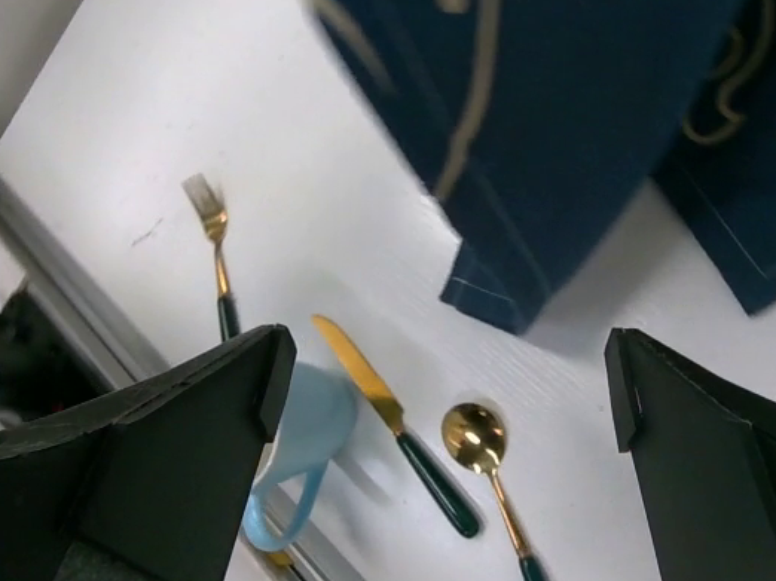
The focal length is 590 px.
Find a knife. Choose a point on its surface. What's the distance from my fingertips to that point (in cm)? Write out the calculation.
Where the fingertips would meet: at (446, 339), depth ~ 14.9 cm
Knife: at (434, 477), depth ~ 39.0 cm
Forward = object depth - fingertip depth = 39.0 - 14.9 = 24.1 cm
Right of the fingertips ~ -1.7 cm
Down from the fingertips ~ 12.4 cm
Total distance = sqrt(forward**2 + right**2 + down**2) = sqrt(24.1**2 + (-1.7)**2 + 12.4**2) = 27.2 cm
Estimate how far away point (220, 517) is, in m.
0.114
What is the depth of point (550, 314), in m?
0.385
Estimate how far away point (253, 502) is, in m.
0.331
